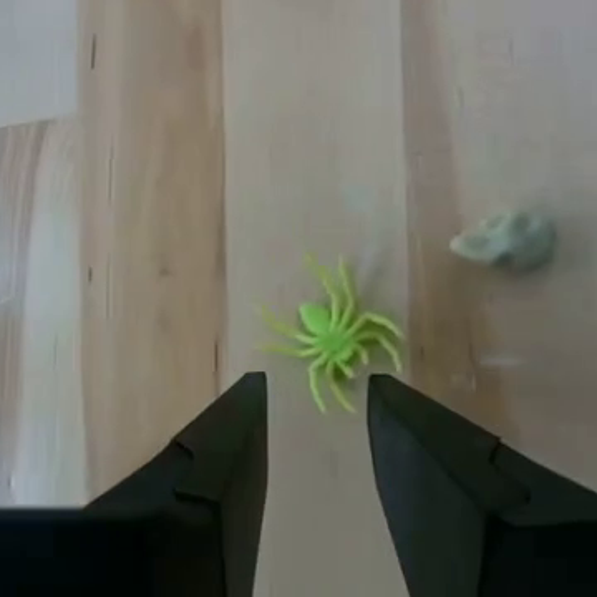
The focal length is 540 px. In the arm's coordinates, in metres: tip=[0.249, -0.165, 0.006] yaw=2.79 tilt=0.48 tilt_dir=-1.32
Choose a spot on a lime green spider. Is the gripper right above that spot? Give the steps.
Lime green spider: pixel (329, 332)
Going straight down, the gripper lands at: (331, 389)
Gap right in the picture ≈ 0.000 m
Gap up in the picture ≈ 0.013 m
Picture right, in the arm's axes = (cos(yaw), sin(yaw)) = (cos(2.79), sin(2.79)) = (-0.939, 0.344)
Picture up, in the arm's axes = (-sin(yaw), cos(yaw)) = (-0.344, -0.939)
Move = gap right × picture right + gap up × picture up = 0.000 × (-0.939, 0.344) + 0.013 × (-0.344, -0.939) = (-0.004, -0.012) m
Target = tip + move = (0.249, -0.165) + (-0.004, -0.012) = (0.245, -0.177) m
Length of the move = √((-0.004)² + (-0.012)²) = 0.013 m
Lined up (within 0.02 m)? 0.013 < 0.02, so yes
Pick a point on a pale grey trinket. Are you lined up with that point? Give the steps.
Pale grey trinket: pixel (504, 244)
Going straight down, the gripper lands at: (331, 389)
Gap right in the picture ≈ 0.036 m
Gap up in the picture ≈ 0.030 m
Picture right, in the arm's axes = (cos(yaw), sin(yaw)) = (cos(2.79), sin(2.79)) = (-0.939, 0.344)
Picture up, in the arm's axes = (-sin(yaw), cos(yaw)) = (-0.344, -0.939)
Move = gap right × picture right + gap up × picture up = 0.036 × (-0.939, 0.344) + 0.030 × (-0.344, -0.939) = (-0.044, -0.016) m
Target = tip + move = (0.249, -0.165) + (-0.044, -0.016) = (0.205, -0.181) m
Length of the move = √((-0.044)² + (-0.016)²) = 0.047 m
Lined up (within 0.02 m)? 0.047 ≥ 0.02, so no
